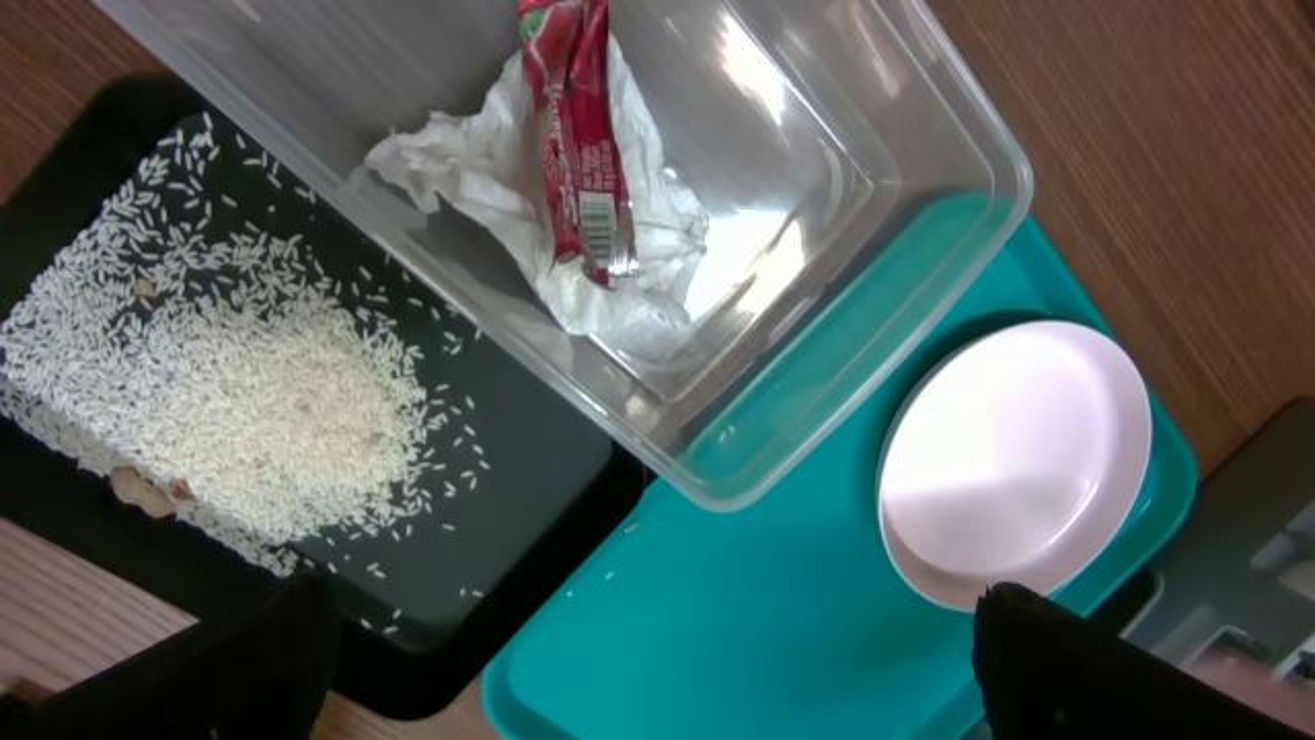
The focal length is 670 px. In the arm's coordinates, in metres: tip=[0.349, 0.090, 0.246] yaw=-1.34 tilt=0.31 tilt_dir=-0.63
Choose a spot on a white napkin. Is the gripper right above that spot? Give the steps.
White napkin: pixel (463, 163)
Spot straight below the gripper: (544, 321)
Error right in the picture ≈ -0.031 m
Error up in the picture ≈ 0.069 m
Picture right, in the arm's axes = (cos(yaw), sin(yaw)) = (cos(-1.34), sin(-1.34)) = (0.229, -0.973)
Picture up, in the arm's axes = (-sin(yaw), cos(yaw)) = (0.973, 0.229)
Move = error right × picture right + error up × picture up = -0.031 × (0.229, -0.973) + 0.069 × (0.973, 0.229) = (0.060, 0.046) m
New position = tip + move = (0.349, 0.090) + (0.060, 0.046) = (0.409, 0.136) m
Distance to move = √(0.060² + 0.046²) = 0.076 m
Lined up (within 0.02 m)? 0.076 ≥ 0.02, so no
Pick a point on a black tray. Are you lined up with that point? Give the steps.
Black tray: pixel (403, 671)
Spot straight below the gripper: (544, 321)
Error right in the picture ≈ -0.081 m
Error up in the picture ≈ -0.193 m
Picture right, in the arm's axes = (cos(yaw), sin(yaw)) = (cos(-1.34), sin(-1.34)) = (0.229, -0.973)
Picture up, in the arm's axes = (-sin(yaw), cos(yaw)) = (0.973, 0.229)
Move = error right × picture right + error up × picture up = -0.081 × (0.229, -0.973) + (-0.193) × (0.973, 0.229) = (-0.206, 0.035) m
New position = tip + move = (0.349, 0.090) + (-0.206, 0.035) = (0.143, 0.125) m
Distance to move = √((-0.206)² + 0.035²) = 0.209 m
Lined up (within 0.02 m)? 0.209 ≥ 0.02, so no
